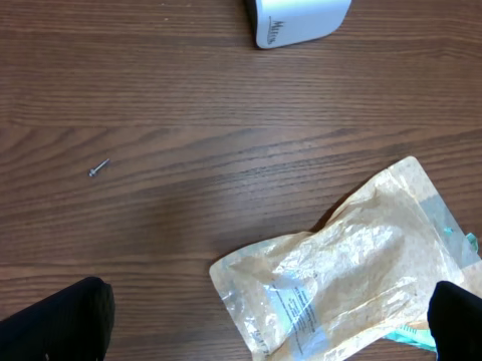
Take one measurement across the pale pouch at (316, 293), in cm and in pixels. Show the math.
Physical size ≈ 20.0 cm
Edges: (241, 334), (435, 229)
Size in the image = √((435 − 241)² + (334 − 229)²) = 221 px
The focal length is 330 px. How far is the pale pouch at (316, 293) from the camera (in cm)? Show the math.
Distance from the camera = focal length × physical size ÷ size in the image = 330 × 20.0 ÷ 221 = 29.9 cm
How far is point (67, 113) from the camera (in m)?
0.297
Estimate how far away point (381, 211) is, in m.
0.305
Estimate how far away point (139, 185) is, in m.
0.303
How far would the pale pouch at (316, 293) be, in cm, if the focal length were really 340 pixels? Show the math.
Distance from the camera = focal length × physical size ÷ size in the image = 340 × 20.0 ÷ 221 = 30.8 cm
